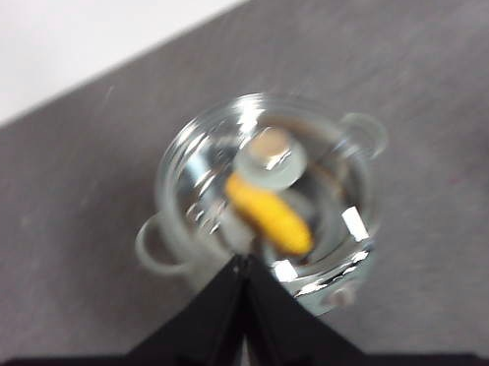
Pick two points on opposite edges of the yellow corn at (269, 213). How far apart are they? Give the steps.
Actual size ≈ 4.8 cm
Opposite edges: (254, 229), (284, 199)
Size in the image = √((284 - 254)² + (229 - 199)²) = 42 px
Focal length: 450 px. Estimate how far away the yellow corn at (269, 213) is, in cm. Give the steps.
Depth = focal length × actual size / size in the image = 450 × 4.8 / 42 = 51.4 cm
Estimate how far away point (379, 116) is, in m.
0.70
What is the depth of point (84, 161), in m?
0.68
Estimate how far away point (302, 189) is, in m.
0.57
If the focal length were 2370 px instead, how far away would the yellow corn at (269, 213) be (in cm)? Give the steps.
Depth = focal length × actual size / size in the image = 2370 × 4.8 / 42 = 270.9 cm
